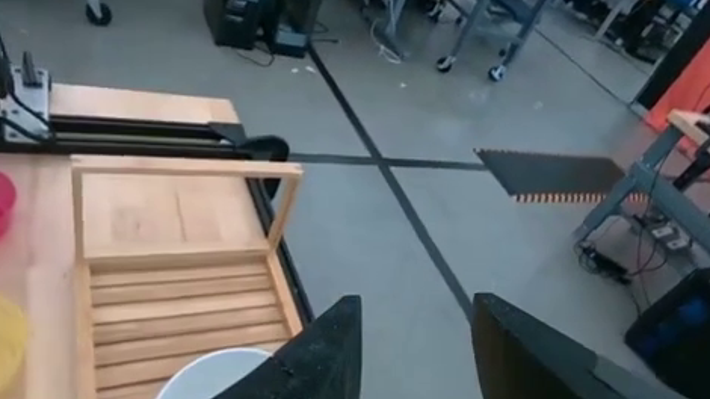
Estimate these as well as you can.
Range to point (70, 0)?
approximately 9.5 ft
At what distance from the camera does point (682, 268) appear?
approximately 7.7 ft
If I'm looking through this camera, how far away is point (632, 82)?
approximately 18.8 ft
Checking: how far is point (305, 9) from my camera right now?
approximately 10.2 ft
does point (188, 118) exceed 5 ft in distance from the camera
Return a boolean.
false
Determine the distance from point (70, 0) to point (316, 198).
approximately 6.4 ft
